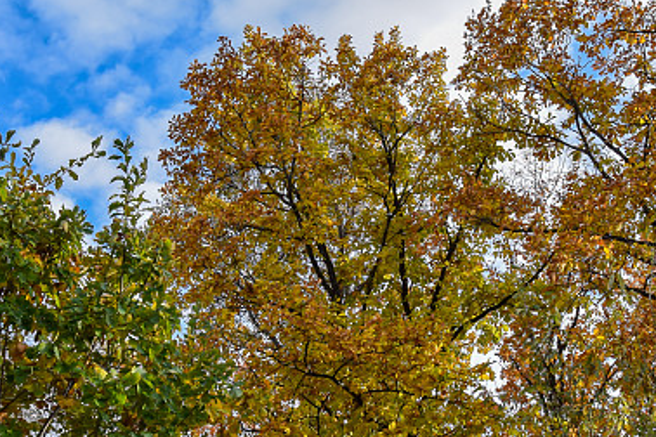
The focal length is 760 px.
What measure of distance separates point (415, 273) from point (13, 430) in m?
7.52

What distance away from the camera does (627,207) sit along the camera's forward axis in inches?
399

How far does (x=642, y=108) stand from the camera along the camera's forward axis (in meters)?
11.0

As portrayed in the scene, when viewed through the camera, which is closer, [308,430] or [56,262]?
[56,262]

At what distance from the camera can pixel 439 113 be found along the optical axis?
41.6 feet

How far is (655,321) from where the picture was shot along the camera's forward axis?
772 cm

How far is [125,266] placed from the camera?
600 centimetres

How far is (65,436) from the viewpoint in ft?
20.1

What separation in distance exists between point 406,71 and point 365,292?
384 cm

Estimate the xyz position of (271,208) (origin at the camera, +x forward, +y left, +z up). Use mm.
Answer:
(12176, 880, 140)

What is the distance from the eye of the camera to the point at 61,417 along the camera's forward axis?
609cm

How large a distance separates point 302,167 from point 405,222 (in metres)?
1.92

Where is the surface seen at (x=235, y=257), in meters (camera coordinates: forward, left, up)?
(11.40, 1.37, -0.59)

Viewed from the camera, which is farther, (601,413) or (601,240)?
(601,240)

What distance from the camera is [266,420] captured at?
32.4ft

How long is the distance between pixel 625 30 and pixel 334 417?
7.15 m

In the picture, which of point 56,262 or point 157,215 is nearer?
point 56,262

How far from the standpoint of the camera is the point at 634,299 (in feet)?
29.9

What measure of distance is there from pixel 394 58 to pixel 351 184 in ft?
7.65

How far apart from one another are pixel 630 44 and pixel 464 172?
10.3ft

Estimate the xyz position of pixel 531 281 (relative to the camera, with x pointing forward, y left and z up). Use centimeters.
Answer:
(1054, -288, -90)

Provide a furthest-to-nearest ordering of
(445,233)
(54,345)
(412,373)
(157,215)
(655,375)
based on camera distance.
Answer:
1. (157,215)
2. (445,233)
3. (412,373)
4. (655,375)
5. (54,345)

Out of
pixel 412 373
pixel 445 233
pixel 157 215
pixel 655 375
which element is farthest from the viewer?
pixel 157 215
